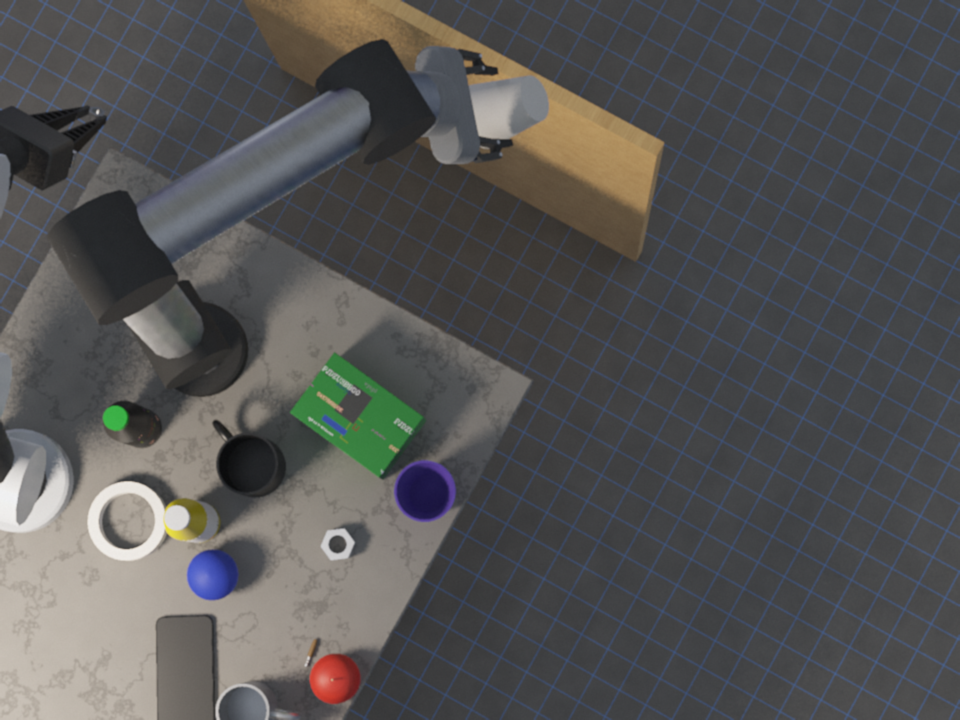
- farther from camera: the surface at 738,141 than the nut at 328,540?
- yep
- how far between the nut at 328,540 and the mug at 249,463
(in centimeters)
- around 15 centimetres
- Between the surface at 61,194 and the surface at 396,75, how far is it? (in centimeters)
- around 138 centimetres
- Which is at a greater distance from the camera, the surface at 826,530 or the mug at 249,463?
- the surface at 826,530
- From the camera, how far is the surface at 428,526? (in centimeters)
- around 282 centimetres
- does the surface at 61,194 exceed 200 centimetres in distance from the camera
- yep
